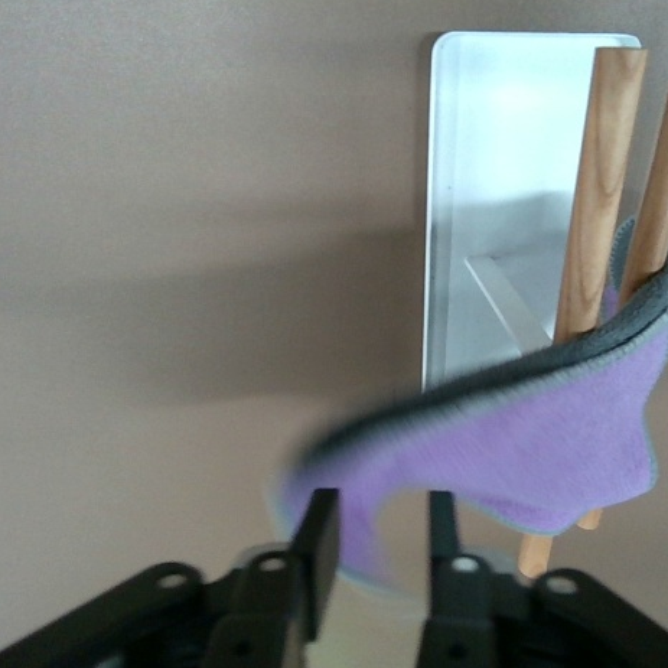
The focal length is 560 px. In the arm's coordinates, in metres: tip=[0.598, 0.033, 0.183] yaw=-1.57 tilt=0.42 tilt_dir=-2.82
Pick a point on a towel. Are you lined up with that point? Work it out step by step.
Towel: at (544, 442)
Where the gripper would land: (372, 442)
Error right in the image ≈ 0.067 m
Error up in the image ≈ -0.009 m
Image right, in the arm's axes = (cos(yaw), sin(yaw)) = (cos(-1.57), sin(-1.57)) = (0.001, -1.000)
Image up, in the arm's axes = (-sin(yaw), cos(yaw)) = (1.000, 0.001)
Move = error right × image right + error up × image up = 0.067 × (0.001, -1.000) + (-0.009) × (1.000, 0.001) = (-0.009, -0.067) m
New position = tip + move = (0.598, 0.033) + (-0.009, -0.067) = (0.589, -0.034) m
Distance to move = √((-0.009)² + (-0.067)²) = 0.068 m
Lined up (within 0.02 m)? 0.068 ≥ 0.02, so no
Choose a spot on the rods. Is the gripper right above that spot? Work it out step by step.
Rods: at (602, 169)
Where the gripper would land: (372, 442)
Error right in the image ≈ 0.079 m
Error up in the image ≈ 0.094 m
Image right, in the arm's axes = (cos(yaw), sin(yaw)) = (cos(-1.57), sin(-1.57)) = (0.001, -1.000)
Image up, in the arm's axes = (-sin(yaw), cos(yaw)) = (1.000, 0.001)
Move = error right × image right + error up × image up = 0.079 × (0.001, -1.000) + 0.094 × (1.000, 0.001) = (0.094, -0.079) m
New position = tip + move = (0.598, 0.033) + (0.094, -0.079) = (0.692, -0.046) m
Distance to move = √(0.094² + (-0.079)²) = 0.123 m
Lined up (within 0.02 m)? 0.123 ≥ 0.02, so no
